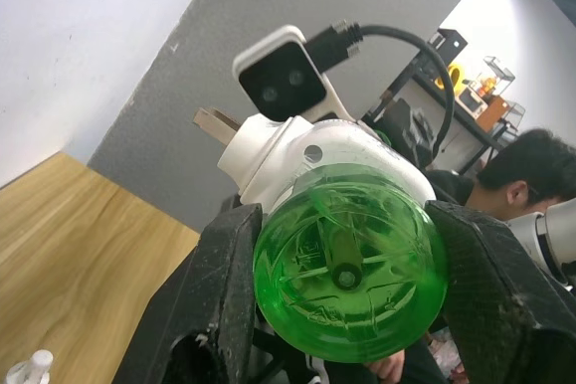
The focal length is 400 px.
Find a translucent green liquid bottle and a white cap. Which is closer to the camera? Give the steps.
Translucent green liquid bottle: pixel (349, 257), depth: about 9.2 cm
White cap: pixel (27, 379), depth: about 25.2 cm
Depths: 9.2 < 25.2
Closer to the camera: translucent green liquid bottle
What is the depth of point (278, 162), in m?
0.14
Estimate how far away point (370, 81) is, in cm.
67.9
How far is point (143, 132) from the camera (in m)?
0.69
